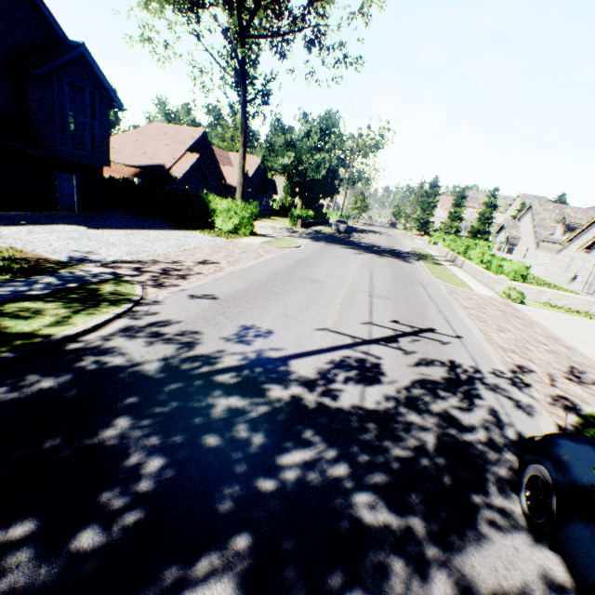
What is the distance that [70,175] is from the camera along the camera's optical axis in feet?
59.1

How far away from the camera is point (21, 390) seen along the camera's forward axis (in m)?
4.22

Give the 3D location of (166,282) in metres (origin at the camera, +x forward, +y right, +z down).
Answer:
(9.36, -4.11, -0.48)

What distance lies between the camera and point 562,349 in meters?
9.81

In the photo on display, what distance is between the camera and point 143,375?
16.3 ft

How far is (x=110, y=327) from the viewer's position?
6238mm

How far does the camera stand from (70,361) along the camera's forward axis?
500 centimetres

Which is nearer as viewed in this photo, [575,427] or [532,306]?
[575,427]

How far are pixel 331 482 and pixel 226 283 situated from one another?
25.6 feet

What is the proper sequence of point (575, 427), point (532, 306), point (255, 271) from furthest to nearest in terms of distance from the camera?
point (532, 306), point (255, 271), point (575, 427)

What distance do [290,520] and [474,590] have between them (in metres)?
1.83

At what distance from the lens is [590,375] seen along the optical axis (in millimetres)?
8109

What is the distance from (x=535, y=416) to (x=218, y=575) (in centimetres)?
619

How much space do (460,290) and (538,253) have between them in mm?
24674

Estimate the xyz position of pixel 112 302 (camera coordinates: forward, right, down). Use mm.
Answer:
(7137, -4449, 123)

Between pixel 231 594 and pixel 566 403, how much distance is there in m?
7.48

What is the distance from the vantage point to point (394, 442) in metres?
4.48

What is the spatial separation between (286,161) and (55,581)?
37786mm

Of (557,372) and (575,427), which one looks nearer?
(575,427)

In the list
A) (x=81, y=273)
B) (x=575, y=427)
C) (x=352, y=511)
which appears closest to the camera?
(x=352, y=511)

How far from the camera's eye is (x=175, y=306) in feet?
25.5

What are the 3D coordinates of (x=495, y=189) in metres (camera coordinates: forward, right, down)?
(57.88, 38.43, -21.07)

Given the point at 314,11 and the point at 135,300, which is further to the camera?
the point at 314,11
